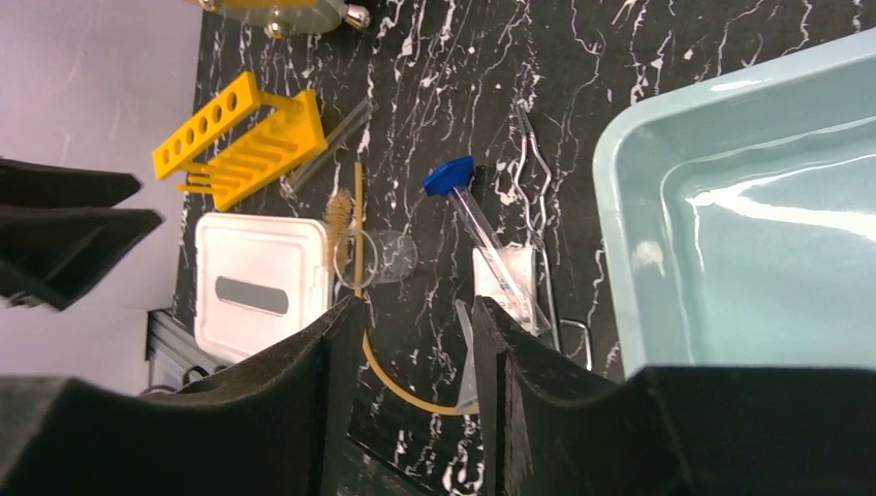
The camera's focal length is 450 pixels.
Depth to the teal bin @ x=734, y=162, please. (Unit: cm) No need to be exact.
~29cm
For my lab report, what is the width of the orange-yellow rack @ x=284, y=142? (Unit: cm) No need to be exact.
~12cm
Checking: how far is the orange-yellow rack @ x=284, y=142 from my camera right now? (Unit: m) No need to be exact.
~0.55m
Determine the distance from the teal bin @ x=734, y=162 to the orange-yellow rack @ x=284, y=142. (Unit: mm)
~468mm
